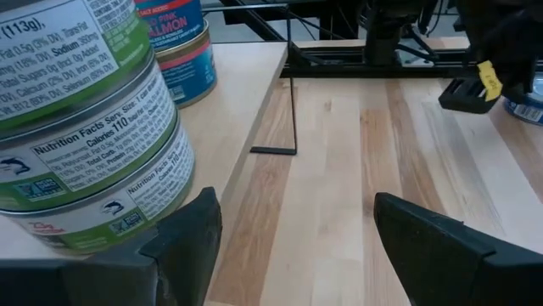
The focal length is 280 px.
> Is the blue-sided tin at (x=185, y=60) at a distance of less than 10 inches from the tips of the gripper fingers?
Yes
> Is the can at (x=64, y=161) at a distance of less than 5 inches from the tips of the gripper fingers?
Yes
